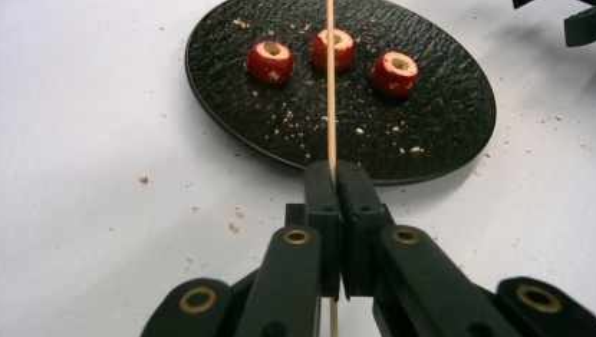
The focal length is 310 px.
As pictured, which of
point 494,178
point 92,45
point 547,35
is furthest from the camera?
point 547,35

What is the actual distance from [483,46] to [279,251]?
0.325m

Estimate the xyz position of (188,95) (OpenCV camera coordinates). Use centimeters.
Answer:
(-7.2, -4.8, 20.4)

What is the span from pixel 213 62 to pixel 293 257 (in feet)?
0.550

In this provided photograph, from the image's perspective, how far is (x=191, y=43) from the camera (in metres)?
0.199

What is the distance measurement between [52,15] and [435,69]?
0.966 feet

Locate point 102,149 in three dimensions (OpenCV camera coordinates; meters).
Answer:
(-0.107, -0.010, 0.170)

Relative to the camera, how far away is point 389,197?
0.580ft

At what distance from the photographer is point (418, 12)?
32.5 cm

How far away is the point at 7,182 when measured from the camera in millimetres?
152

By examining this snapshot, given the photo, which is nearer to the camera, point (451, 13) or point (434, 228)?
point (434, 228)

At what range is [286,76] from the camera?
0.203 m

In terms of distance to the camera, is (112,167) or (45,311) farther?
(112,167)

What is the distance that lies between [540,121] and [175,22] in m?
0.299

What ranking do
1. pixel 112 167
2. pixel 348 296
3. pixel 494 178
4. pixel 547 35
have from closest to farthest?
pixel 348 296 → pixel 112 167 → pixel 494 178 → pixel 547 35

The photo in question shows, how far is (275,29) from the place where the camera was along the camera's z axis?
242 millimetres

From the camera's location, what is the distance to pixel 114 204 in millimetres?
152

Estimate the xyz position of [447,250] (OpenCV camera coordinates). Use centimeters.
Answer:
(7.8, 4.3, 16.1)

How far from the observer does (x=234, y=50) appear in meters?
0.215

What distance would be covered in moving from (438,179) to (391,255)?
0.142m

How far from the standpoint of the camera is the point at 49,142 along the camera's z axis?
16.8 cm

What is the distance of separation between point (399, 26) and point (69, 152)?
0.257m

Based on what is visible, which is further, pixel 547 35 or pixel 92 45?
pixel 547 35
